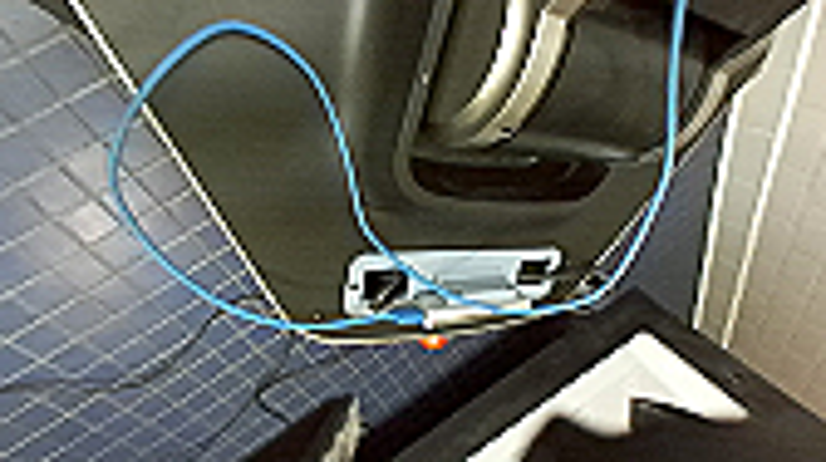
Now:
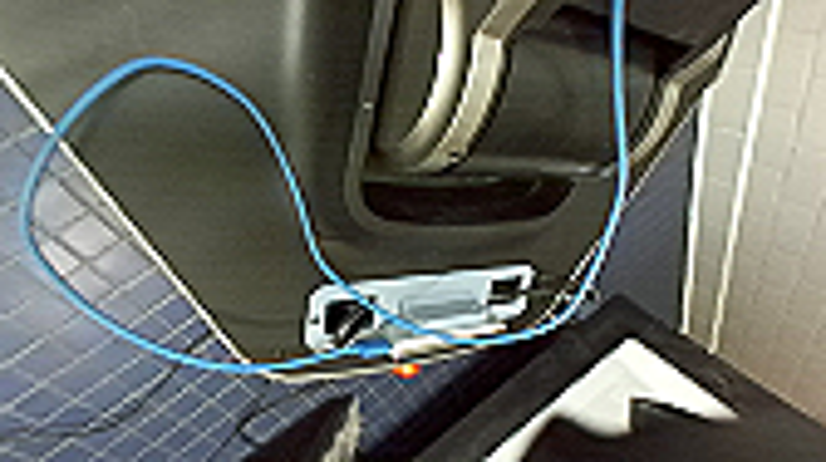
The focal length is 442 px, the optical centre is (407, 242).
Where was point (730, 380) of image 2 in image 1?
[739, 376]
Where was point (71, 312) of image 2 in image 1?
[106, 273]
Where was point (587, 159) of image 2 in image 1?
[628, 144]
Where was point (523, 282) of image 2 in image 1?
[551, 264]
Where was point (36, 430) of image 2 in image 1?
[69, 382]
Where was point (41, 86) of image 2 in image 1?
[127, 43]
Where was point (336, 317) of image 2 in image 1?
[374, 284]
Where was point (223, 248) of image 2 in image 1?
[276, 210]
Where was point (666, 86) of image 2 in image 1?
[714, 74]
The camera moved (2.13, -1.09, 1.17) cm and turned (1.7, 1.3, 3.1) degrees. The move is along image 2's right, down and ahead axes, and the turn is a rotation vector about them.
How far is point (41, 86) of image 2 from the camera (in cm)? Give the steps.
Same point in image 1: (127, 43)
Lens distortion: small
Without the rotation = (127, 43) rotated by (-1.7, -1.3, -3.1) degrees = (106, 71)
Shift in x = 106 - 41 = 65 px
Pixels from centre = 106 - 407 = -301 px
Depth = (focal length × move right - pixels from centre × move ahead) / shift = (442 × 2.13 - (-301) × 1.17) / 65 = (941.46 - (-352.17)) / 65 = 1293.63 / 65 = 19.9 cm
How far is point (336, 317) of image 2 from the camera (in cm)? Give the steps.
Same point in image 1: (374, 284)
Lens distortion: small
Without the rotation = (374, 284) rotated by (-1.7, -1.3, -3.1) degrees = (366, 299)
Shift in x = 366 - 336 = 30 px
Pixels from centre = 366 - 407 = -41 px
Depth = (focal length × move right - pixels from centre × move ahead) / shift = (442 × 2.13 - (-41) × 1.17) / 30 = (941.46 - (-47.97)) / 30 = 989.43 / 30 = 33.0 cm
